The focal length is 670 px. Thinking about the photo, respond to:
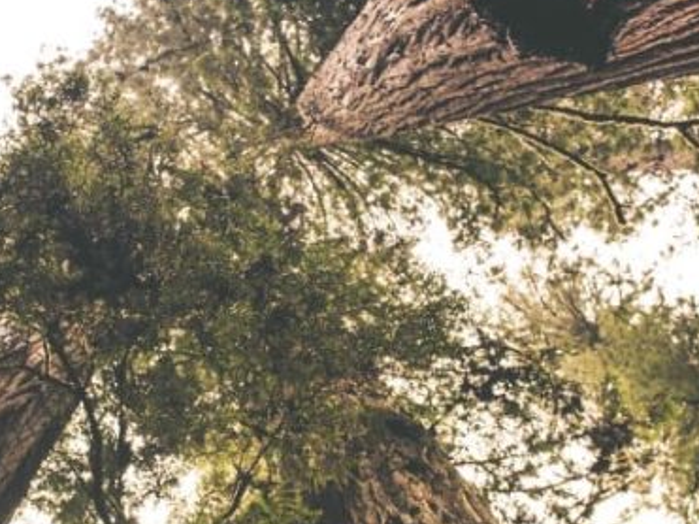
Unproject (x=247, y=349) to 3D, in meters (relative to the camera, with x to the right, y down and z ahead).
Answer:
(-0.53, 0.44, 3.26)

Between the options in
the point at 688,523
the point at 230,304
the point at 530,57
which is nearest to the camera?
the point at 230,304

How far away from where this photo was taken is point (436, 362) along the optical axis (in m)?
4.66

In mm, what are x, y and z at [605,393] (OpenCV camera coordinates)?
(3305, 1813, 9787)

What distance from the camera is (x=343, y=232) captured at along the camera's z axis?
9898 millimetres

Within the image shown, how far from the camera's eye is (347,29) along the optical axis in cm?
699

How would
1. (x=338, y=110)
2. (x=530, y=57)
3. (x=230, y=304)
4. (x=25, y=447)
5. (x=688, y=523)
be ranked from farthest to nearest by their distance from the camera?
(x=688, y=523) > (x=338, y=110) > (x=25, y=447) > (x=530, y=57) > (x=230, y=304)

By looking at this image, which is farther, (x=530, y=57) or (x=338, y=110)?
(x=338, y=110)

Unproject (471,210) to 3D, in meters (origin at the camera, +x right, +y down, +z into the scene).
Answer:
(1.38, -0.61, 8.78)

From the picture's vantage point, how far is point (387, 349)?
3.59 meters

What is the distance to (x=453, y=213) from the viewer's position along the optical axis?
29.3ft

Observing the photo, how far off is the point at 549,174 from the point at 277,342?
6163 millimetres

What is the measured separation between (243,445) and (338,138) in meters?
4.21

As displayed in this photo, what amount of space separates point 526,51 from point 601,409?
5.77 m

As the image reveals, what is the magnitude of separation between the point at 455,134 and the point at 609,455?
13.3ft

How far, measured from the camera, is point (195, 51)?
27.1ft

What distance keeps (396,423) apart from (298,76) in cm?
466

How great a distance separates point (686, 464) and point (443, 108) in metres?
5.87

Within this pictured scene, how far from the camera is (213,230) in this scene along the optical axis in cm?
374

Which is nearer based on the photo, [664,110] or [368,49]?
[368,49]

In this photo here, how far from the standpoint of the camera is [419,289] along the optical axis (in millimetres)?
4300

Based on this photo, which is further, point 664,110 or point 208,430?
point 664,110

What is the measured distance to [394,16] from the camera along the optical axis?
17.0ft
